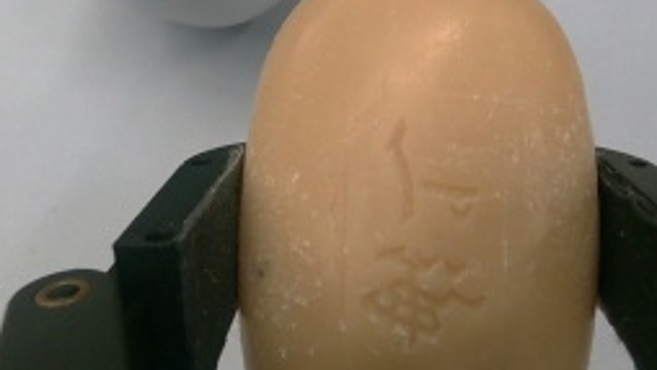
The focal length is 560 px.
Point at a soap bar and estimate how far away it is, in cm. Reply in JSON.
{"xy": [420, 205], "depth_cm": 7.5}
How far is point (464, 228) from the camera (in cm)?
7.5
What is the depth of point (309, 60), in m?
0.083
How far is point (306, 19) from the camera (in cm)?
8.8
